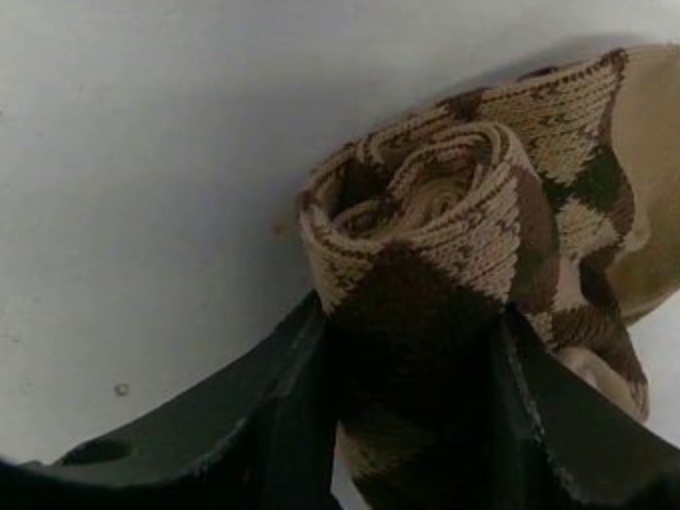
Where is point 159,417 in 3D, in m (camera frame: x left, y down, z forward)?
(0.020, 0.018, 0.092)

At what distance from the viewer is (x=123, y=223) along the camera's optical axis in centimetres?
14.5

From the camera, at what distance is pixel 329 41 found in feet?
0.477

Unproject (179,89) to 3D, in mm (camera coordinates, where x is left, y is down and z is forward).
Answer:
(27, -29, 139)

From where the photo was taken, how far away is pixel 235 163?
0.487ft

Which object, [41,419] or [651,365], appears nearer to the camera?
[41,419]

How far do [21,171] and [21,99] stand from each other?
0.040 ft

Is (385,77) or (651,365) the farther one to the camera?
(651,365)

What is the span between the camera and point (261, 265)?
15.9cm

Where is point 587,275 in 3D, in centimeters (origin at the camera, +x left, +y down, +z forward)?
(-5.4, 0.4, 16.6)

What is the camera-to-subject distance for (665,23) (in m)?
0.174

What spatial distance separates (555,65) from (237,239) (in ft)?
0.256

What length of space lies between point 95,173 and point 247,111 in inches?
1.11

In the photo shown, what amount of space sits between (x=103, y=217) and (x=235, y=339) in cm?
3.8

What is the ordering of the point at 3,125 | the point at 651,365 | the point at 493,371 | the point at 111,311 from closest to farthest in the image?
the point at 493,371 < the point at 3,125 < the point at 111,311 < the point at 651,365

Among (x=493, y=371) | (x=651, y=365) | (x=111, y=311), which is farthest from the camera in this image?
(x=651, y=365)

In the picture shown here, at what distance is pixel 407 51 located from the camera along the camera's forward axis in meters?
0.152

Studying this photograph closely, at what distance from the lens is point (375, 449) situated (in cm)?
14.1

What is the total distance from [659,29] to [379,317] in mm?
104

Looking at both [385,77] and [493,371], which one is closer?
[493,371]

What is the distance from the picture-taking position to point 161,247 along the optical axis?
0.150m

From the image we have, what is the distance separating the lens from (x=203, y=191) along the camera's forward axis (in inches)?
5.84

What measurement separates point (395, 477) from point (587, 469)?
0.247ft
